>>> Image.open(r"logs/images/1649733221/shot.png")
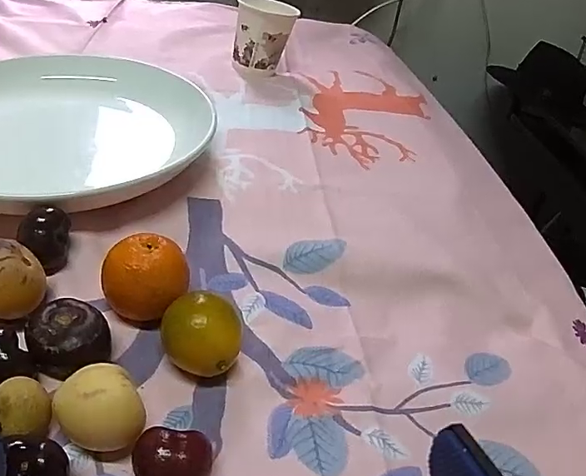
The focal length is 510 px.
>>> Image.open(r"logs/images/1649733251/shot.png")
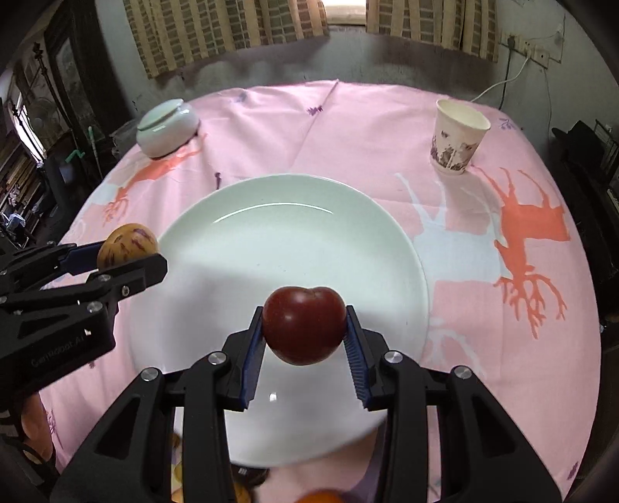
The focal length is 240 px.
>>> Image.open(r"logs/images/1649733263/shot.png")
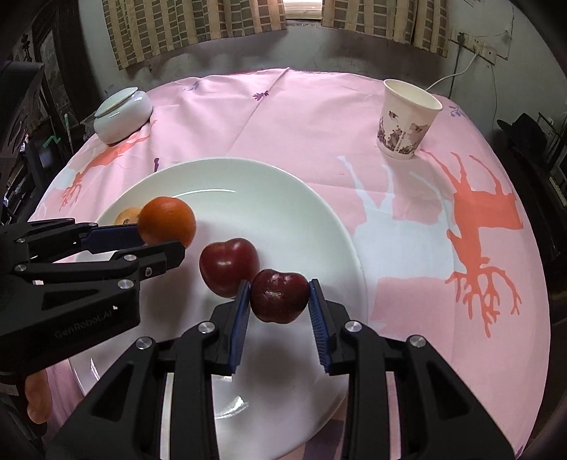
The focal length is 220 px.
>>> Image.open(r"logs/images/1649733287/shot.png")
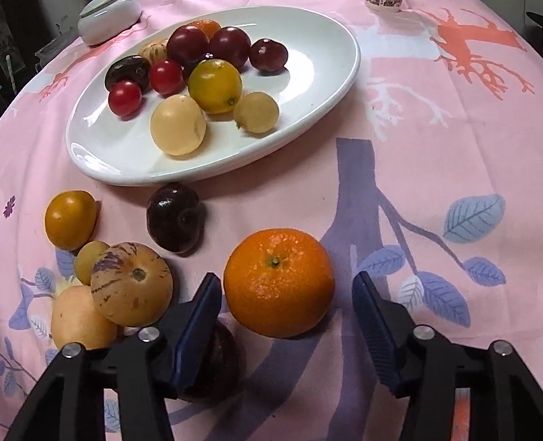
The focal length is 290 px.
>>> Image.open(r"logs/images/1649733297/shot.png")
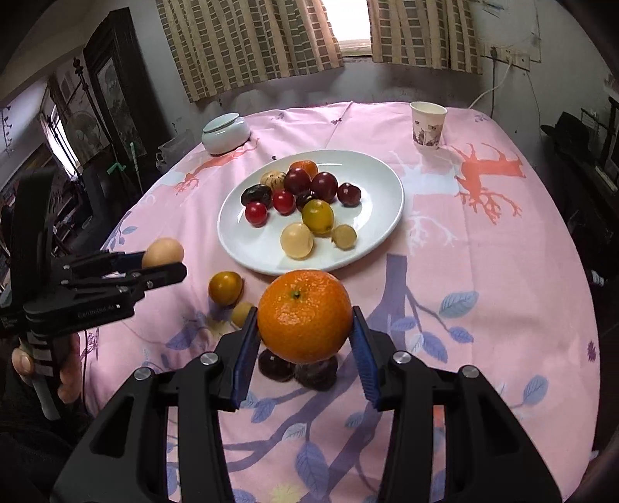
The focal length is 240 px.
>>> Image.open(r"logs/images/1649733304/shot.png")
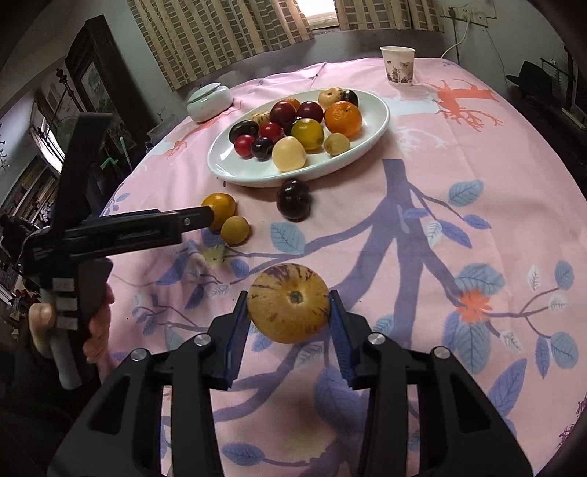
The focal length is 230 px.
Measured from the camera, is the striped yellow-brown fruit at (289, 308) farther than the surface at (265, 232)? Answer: No
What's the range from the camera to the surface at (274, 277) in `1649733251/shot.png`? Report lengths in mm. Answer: 206
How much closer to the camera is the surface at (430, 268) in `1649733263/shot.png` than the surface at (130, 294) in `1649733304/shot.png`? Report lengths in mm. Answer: 79
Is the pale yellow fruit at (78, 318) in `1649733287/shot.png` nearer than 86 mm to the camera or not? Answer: No
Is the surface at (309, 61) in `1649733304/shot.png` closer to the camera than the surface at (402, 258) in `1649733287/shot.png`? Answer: No
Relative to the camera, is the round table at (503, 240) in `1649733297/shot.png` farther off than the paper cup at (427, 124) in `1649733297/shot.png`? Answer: No
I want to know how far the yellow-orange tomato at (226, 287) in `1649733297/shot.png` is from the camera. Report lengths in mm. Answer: 247
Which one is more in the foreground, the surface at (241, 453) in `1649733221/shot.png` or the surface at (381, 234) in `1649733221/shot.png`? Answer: surface at (241, 453) in `1649733221/shot.png`
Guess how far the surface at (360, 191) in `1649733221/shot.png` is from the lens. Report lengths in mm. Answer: 397
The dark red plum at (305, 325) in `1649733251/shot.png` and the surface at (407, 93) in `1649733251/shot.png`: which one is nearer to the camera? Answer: dark red plum at (305, 325) in `1649733251/shot.png`
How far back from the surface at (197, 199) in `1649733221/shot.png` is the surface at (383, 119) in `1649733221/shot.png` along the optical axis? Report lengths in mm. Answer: 160
